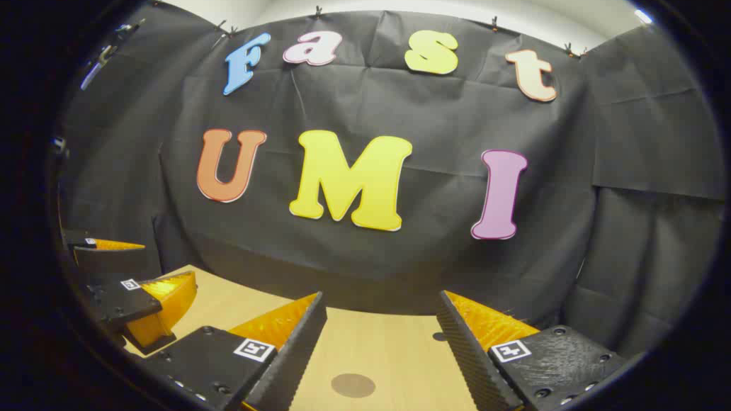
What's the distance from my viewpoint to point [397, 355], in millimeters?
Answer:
About 474mm
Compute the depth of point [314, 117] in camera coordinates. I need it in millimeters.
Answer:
About 699mm
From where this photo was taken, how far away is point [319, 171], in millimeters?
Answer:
About 699mm
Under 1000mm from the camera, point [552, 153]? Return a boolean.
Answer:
True
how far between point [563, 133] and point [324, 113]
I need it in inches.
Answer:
About 34.3in
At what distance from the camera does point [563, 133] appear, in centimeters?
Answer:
About 55.3cm
